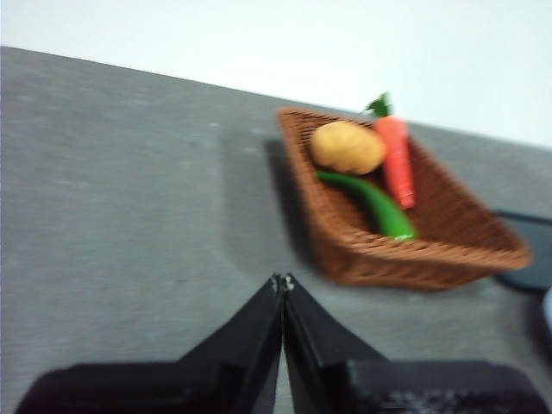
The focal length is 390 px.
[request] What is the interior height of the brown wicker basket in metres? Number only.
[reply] 0.055
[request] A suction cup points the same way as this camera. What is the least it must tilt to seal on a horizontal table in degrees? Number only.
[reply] 59
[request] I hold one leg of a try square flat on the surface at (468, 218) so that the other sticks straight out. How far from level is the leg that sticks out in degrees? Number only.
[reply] 27
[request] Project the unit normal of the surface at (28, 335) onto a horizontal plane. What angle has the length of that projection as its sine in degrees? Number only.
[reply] 0
